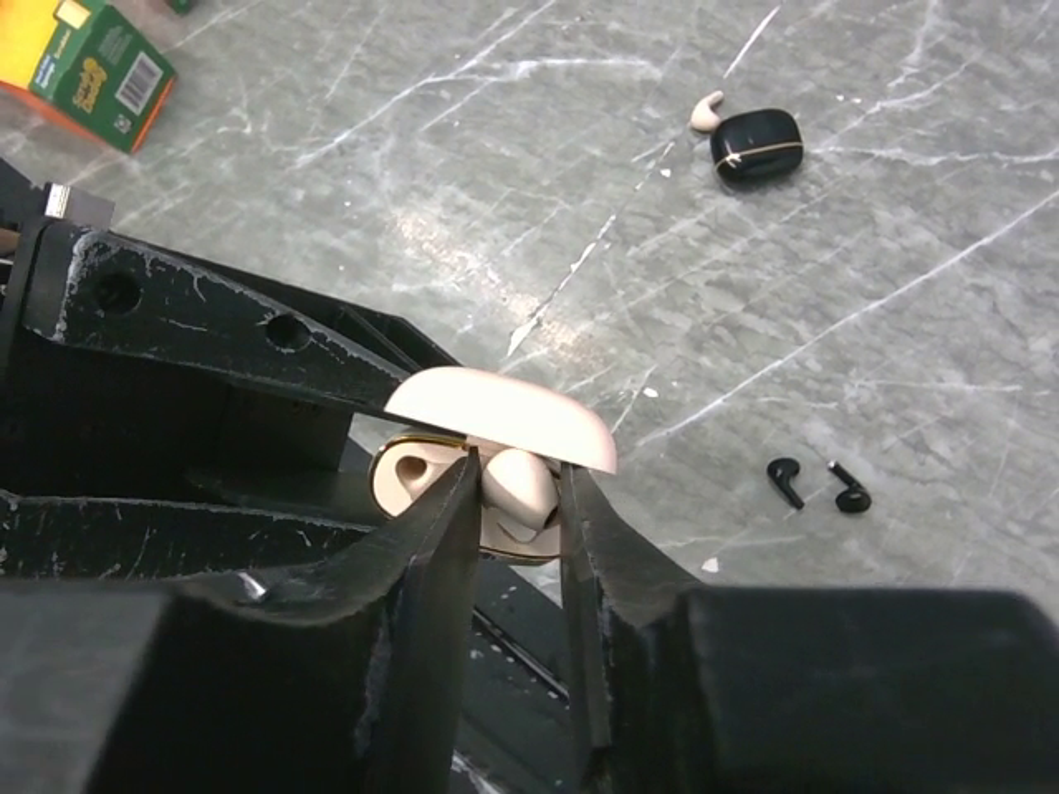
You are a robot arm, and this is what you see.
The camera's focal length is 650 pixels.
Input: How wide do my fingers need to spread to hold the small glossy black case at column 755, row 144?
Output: 52 mm.
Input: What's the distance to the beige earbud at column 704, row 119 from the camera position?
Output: 409 mm.
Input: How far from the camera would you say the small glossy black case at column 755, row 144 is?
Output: 389 mm.
